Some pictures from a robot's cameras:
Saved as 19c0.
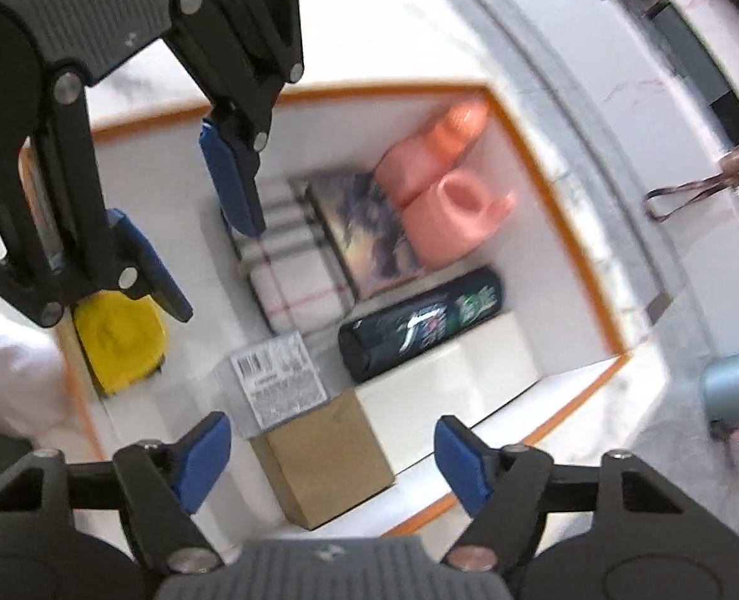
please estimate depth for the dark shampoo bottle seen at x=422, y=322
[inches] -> 12.7
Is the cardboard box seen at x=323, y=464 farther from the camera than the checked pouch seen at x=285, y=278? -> No.
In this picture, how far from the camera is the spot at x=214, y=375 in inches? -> 11.0
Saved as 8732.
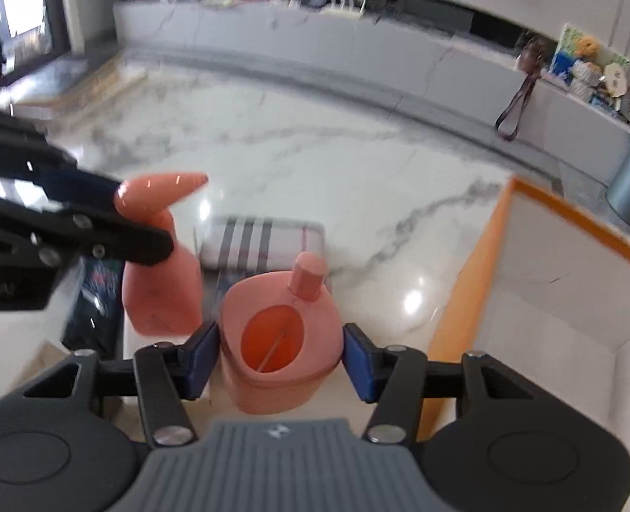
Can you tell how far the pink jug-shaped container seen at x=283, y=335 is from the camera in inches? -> 5.0
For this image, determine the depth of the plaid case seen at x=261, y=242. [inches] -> 12.3
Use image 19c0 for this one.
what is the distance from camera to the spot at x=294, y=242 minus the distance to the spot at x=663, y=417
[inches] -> -33.2
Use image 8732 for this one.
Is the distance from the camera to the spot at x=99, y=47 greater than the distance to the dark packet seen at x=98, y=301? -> Yes.
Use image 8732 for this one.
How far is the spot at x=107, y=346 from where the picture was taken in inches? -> 9.2
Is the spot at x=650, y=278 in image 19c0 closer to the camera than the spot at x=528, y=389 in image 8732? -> No.
